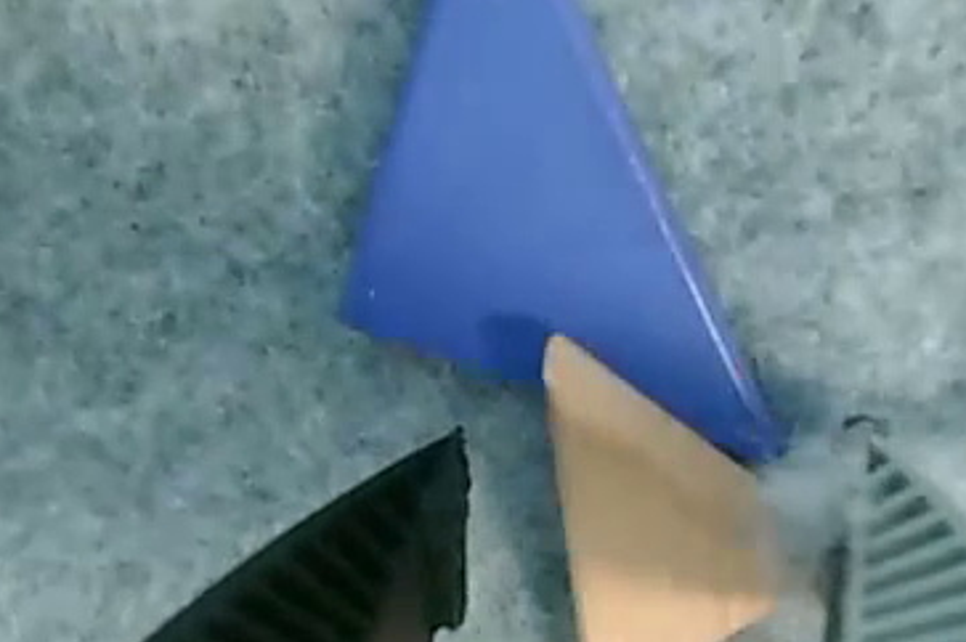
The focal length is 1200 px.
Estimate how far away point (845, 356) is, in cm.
12.3
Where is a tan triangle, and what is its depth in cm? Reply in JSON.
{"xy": [648, 547], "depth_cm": 12.3}
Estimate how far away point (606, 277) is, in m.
0.120
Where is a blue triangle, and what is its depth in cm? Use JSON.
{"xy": [518, 192], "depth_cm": 11.7}
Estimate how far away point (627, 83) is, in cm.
11.7
